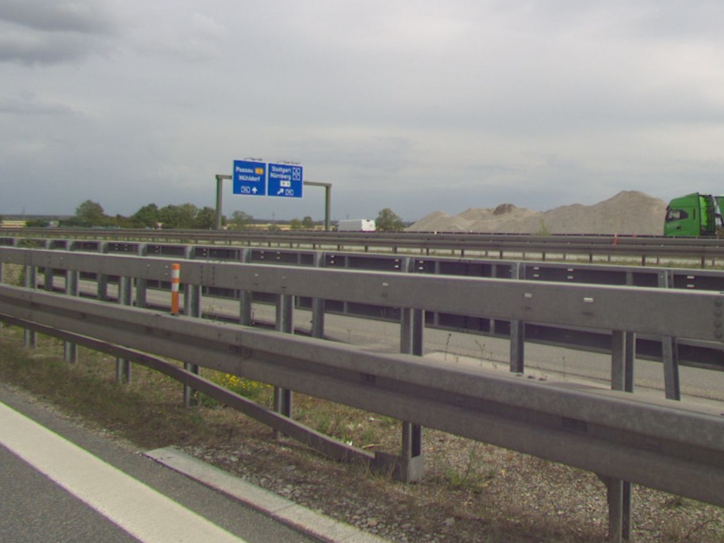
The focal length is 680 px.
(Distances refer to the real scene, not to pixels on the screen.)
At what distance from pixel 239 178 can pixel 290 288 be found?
2671 inches

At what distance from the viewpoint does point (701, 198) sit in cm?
4132

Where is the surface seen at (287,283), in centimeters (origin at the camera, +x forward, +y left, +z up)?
(1753, 179, -29)

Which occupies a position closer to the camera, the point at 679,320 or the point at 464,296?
the point at 679,320

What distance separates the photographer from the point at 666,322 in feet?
31.7

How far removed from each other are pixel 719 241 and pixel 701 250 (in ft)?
1.47

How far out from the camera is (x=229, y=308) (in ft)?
41.5

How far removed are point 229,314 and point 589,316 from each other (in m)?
5.85

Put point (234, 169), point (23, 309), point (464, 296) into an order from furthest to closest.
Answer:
point (234, 169) > point (464, 296) > point (23, 309)

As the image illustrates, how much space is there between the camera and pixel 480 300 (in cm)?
1307

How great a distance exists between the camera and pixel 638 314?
10.7 m

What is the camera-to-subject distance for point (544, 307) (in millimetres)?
11962

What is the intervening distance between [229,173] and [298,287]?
6680 cm

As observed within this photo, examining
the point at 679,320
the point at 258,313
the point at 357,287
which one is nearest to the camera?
the point at 679,320

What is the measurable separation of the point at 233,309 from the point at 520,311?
16.2ft

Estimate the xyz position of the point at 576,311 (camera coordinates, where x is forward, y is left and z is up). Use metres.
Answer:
(11.24, -3.62, -0.67)

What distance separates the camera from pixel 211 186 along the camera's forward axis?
80925mm

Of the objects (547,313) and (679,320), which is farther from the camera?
(547,313)

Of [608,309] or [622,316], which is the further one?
[608,309]

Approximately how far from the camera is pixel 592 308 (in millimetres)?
11527

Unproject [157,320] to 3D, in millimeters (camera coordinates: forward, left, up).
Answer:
(10866, 2995, -686)

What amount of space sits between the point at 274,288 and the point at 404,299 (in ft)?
13.2

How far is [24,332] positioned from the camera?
400 inches
